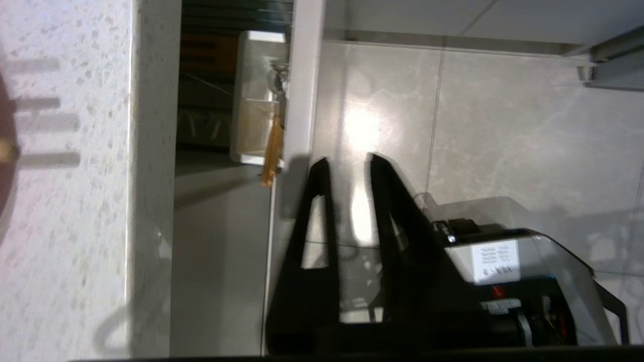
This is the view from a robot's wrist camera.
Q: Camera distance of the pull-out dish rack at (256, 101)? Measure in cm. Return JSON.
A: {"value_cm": 44.5}
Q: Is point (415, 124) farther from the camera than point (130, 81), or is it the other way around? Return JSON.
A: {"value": "point (415, 124)"}
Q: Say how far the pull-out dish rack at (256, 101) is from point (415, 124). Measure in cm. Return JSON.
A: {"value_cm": 61.0}
